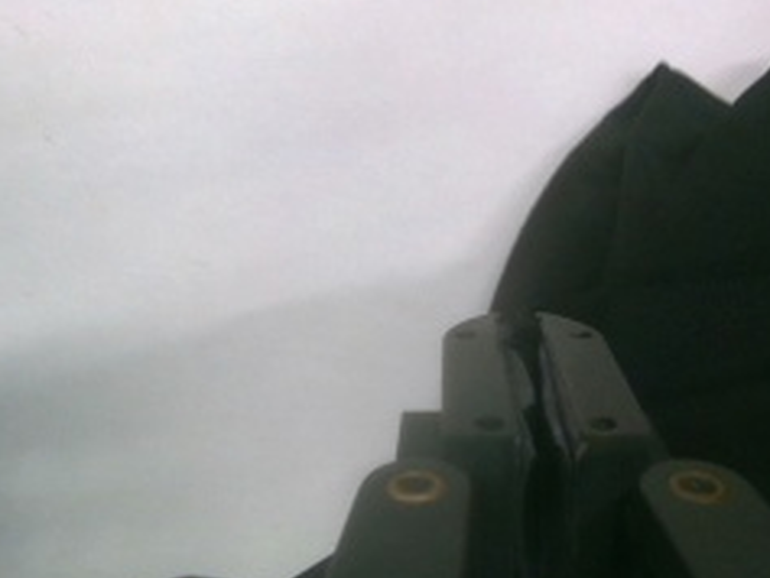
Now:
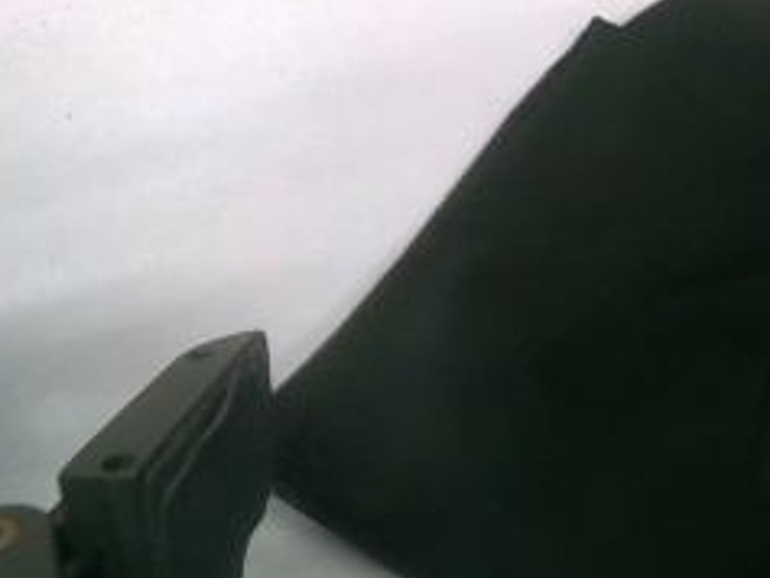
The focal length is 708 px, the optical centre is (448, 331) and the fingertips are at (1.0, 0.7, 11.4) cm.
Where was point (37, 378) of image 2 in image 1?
[11, 433]
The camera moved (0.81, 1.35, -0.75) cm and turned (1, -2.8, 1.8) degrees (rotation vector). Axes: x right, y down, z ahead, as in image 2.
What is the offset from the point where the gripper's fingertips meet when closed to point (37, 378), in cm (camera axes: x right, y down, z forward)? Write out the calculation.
Match in image 1: (11, 433)
Lens distortion: small
Without the rotation = (11, 433) rotated by (-1, 2.8, -1.8) degrees = (60, 455)
Disparity in y = 455 - 378 = 77 px
Pixels from centre = 455 - 331 = 124 px
Depth = (focal length * move down - pixels from centre * move ahead) / disparity = (708 * 1.35 - 124 * (-0.75)) / 77 = (955.8 - (-93)) / 77 = 1048.8 / 77 = 13.6 cm
Right of the camera = (x - centre x) * depth / focal length = (37 - 448) * 13.6 / 708 = -7.9 cm
Down from the camera = (y - centre y) * depth / focal length = (378 - 331) * 13.6 / 708 = 0.9 cm
Offset = (right, down, depth) - fingertips = (-7.9, 0.9, 13.6) - (1.0, 0.7, 11.4) = (-8.9, 0.2, 2.2) cm
Between the fingers? no
